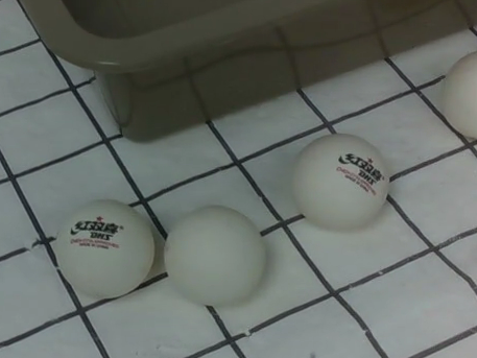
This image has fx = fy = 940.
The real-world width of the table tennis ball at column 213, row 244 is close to 39 millimetres.
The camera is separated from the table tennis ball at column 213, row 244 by 358 millimetres.
